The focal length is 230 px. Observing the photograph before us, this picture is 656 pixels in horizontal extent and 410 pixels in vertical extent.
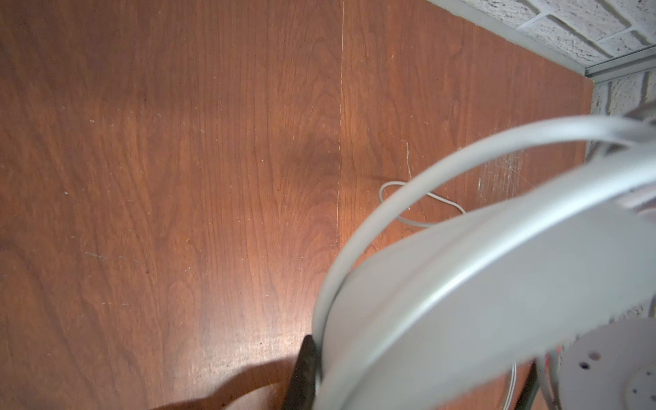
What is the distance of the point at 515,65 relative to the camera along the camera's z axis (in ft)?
1.18

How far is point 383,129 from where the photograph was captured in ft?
0.88

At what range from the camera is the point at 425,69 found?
288 mm

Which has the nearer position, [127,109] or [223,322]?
[127,109]

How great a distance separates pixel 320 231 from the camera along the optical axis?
24.8 centimetres

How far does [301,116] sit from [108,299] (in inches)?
8.42

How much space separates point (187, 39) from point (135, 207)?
0.13 metres

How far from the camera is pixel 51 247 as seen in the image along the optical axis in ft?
0.53

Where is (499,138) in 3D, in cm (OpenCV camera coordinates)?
(5.2, -2.0, 6.8)

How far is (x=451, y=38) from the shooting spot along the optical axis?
301 millimetres

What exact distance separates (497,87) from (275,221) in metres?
0.38

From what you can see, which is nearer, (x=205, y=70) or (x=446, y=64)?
(x=205, y=70)

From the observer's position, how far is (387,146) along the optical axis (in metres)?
0.27

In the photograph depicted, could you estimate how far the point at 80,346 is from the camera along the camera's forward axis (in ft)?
0.57

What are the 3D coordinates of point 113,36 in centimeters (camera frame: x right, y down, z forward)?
(-14.8, -11.7, 16.5)

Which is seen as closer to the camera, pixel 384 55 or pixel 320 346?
pixel 320 346

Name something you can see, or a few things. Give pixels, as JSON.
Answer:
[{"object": "white headphones", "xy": [479, 284]}]

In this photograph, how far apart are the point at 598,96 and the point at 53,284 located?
2.988ft
